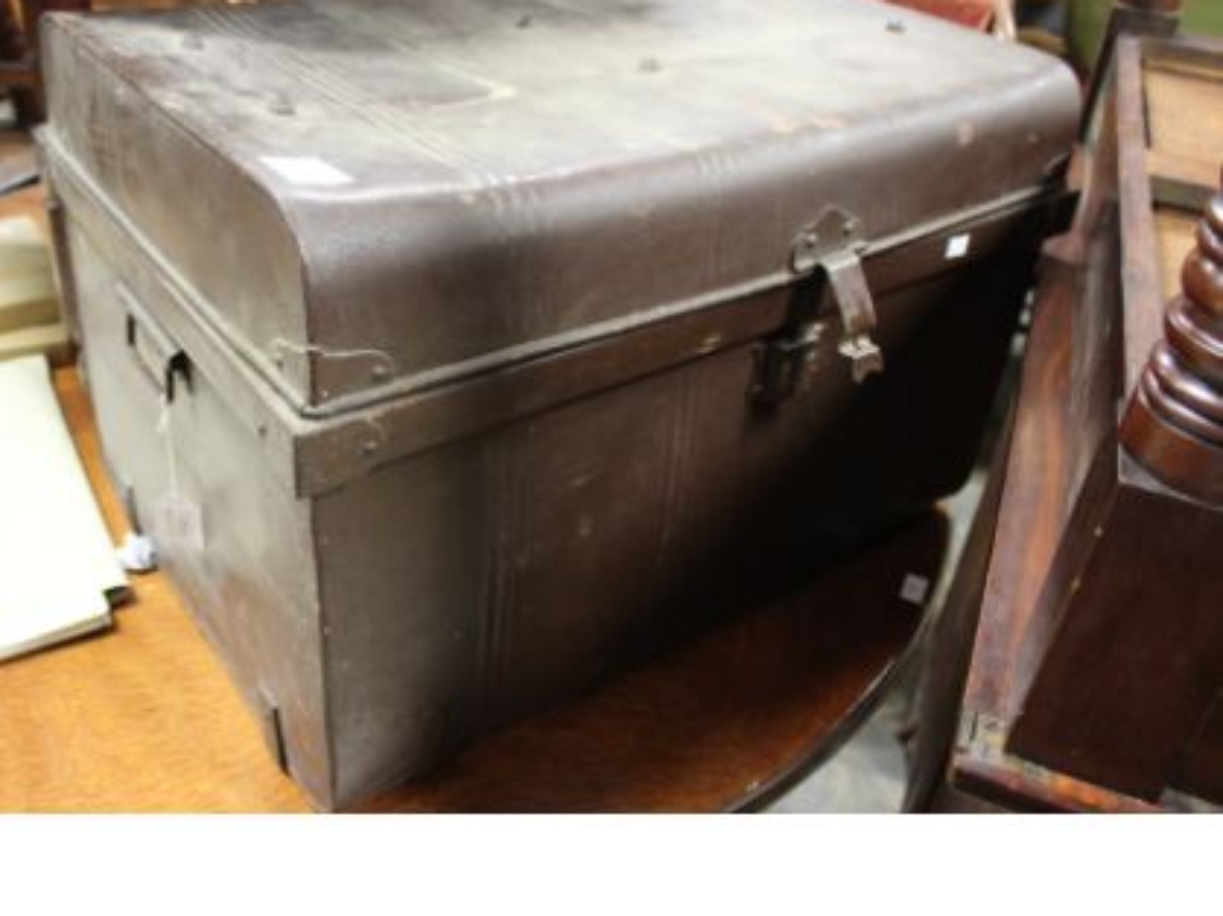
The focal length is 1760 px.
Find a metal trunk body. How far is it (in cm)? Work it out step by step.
Position in the image: (532, 313)
Edge pixels: (103, 418), (1058, 191)
Size in pixels = sqrt((1058 - 103)**2 + (418 - 191)**2) = 982 px
Real size ~ 73.9 cm
Distance from the camera = focal length * real size / size in pixels = 1760 * 73.9 / 982 = 132.4 cm
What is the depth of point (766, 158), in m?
1.299
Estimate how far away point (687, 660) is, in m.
1.483
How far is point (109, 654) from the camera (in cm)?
146.6
